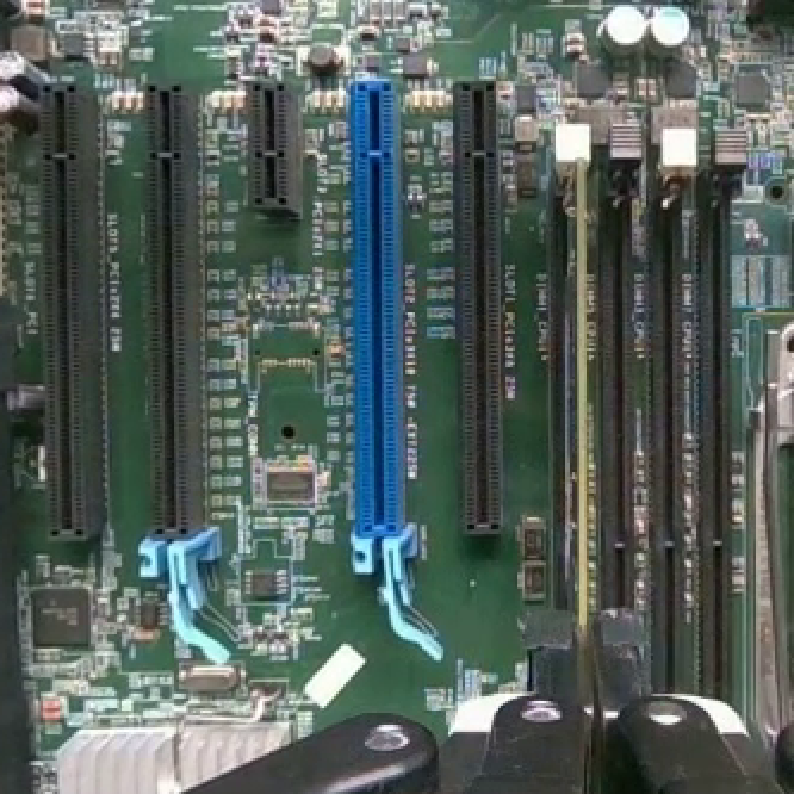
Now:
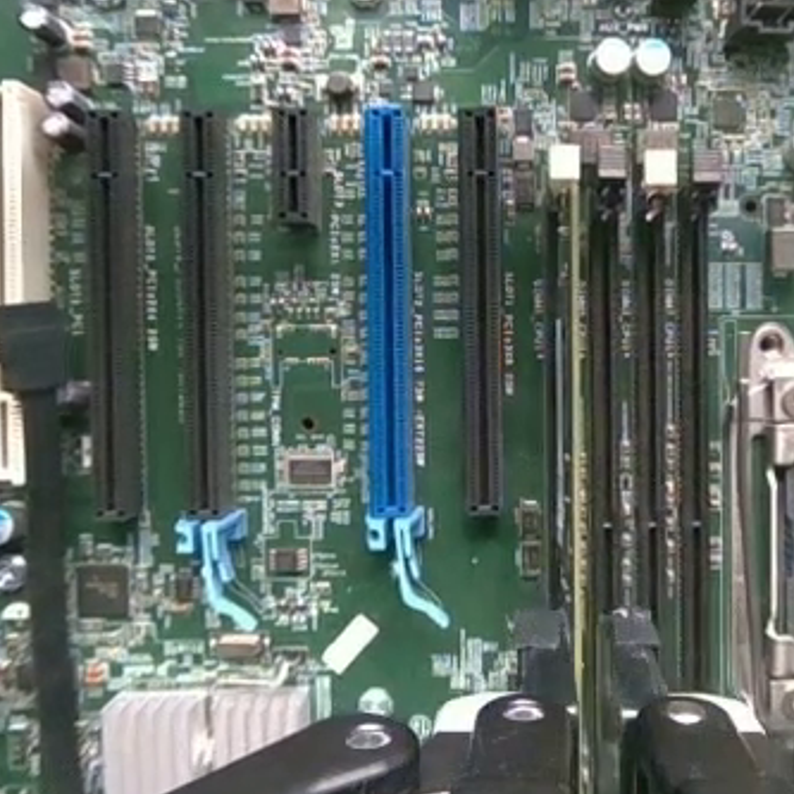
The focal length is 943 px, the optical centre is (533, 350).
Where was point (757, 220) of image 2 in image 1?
[783, 207]
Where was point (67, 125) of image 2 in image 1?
[18, 100]
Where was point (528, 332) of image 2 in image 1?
[531, 332]
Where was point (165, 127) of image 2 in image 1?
[130, 104]
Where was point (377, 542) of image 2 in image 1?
[364, 564]
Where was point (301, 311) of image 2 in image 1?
[280, 308]
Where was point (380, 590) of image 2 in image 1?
[367, 617]
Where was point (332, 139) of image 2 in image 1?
[315, 117]
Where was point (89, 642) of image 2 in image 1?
[46, 674]
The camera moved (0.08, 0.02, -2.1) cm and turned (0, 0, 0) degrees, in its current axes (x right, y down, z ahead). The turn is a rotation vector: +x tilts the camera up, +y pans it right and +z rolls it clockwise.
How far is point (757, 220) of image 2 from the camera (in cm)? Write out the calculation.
In image 1: (783, 207)
Lens distortion: small
With the camera's turn undone = (783, 207) rotated by (0, 0, 0) degrees = (783, 207)
Disparity in x = 783 - 757 = 26 px
Pixels from centre = 783 - 533 = 250 px
Depth = (focal length × move right - pixels from centre × move ahead) / disparity = (943 × 0.08 - 250 × (-2.1)) / 26 = (75.44 - (-525)) / 26 = 600.44 / 26 = 23.1 cm
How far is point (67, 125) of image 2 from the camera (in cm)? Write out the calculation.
In image 1: (18, 100)
Lens distortion: small
With the camera's turn undone = (18, 100) rotated by (0, 0, 0) degrees = (18, 100)
Disparity in x = 18 - 67 = -49 px
Pixels from centre = 18 - 533 = -515 px
Depth = (focal length × move right - pixels from centre × move ahead) / disparity = (943 × 0.08 - (-515) × (-2.1)) / (-49) = (75.44 - 1081.5) / (-49) = -1006.06 / (-49) = 20.5 cm
